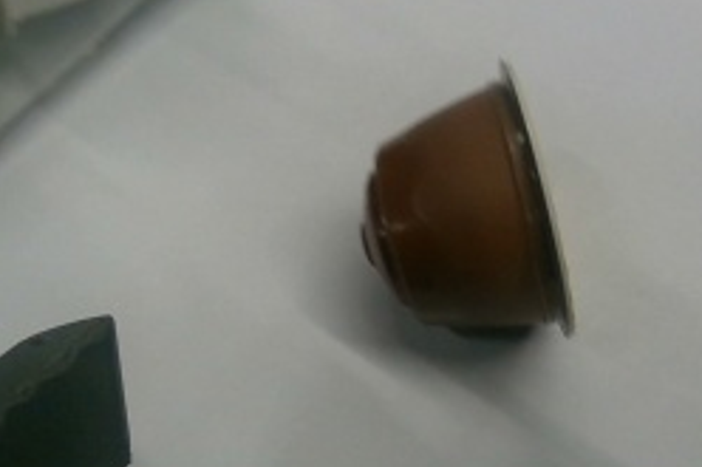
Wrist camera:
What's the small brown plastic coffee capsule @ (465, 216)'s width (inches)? Looks like 1.4 in.
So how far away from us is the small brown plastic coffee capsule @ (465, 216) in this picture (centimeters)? Looks like 10.4 cm.
